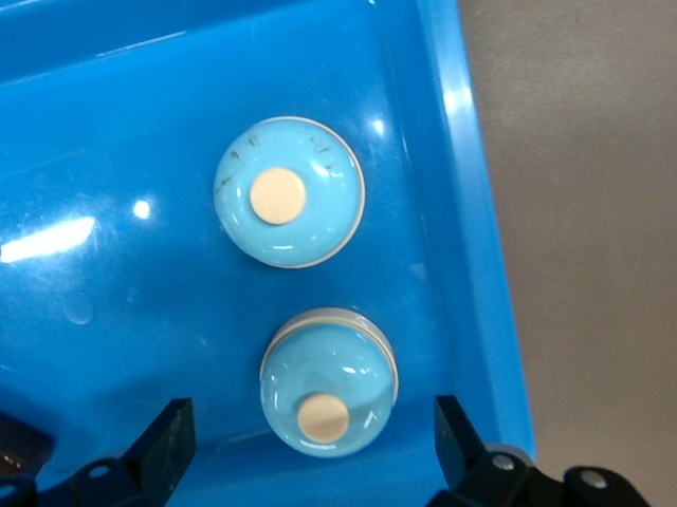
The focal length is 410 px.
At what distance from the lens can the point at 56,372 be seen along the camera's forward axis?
0.668 feet

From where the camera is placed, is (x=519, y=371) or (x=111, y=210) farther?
(x=111, y=210)

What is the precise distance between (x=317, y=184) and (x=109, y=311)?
0.414 ft

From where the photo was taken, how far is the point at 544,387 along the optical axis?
20.2 centimetres

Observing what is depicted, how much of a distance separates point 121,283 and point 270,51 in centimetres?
12.8

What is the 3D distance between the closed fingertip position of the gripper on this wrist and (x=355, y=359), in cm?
2.4

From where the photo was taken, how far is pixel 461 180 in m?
0.153

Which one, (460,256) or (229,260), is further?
(229,260)

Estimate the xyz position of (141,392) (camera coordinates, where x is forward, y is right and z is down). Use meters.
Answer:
(0.205, -0.101, 0.069)

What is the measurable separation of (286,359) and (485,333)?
81mm

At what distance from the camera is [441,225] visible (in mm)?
170

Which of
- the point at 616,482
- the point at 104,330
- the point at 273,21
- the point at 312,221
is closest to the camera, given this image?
the point at 616,482

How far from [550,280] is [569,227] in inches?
1.02

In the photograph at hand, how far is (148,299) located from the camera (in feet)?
0.645

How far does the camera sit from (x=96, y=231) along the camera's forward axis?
0.627 feet

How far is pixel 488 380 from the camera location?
6.54 inches

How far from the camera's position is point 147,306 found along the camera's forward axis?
19.7 cm

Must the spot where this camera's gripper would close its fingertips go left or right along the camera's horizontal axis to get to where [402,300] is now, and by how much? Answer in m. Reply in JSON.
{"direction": "right", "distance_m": 0.040}

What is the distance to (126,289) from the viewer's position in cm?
19.6

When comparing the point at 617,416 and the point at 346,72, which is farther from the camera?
the point at 617,416

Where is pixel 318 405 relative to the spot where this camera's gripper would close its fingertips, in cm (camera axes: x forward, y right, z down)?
(-0.6, 0.2, -0.2)

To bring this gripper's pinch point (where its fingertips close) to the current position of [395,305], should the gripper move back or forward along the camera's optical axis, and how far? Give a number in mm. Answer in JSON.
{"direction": "forward", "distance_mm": 30}

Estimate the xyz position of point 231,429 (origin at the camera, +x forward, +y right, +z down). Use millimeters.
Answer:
(208, -56, 89)

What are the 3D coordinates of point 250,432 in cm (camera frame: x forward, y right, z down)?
(20.8, -4.7, 9.1)

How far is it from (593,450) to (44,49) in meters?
0.316

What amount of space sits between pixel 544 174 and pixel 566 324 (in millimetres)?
73

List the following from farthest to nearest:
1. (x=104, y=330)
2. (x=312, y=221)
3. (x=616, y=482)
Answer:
(x=104, y=330), (x=312, y=221), (x=616, y=482)
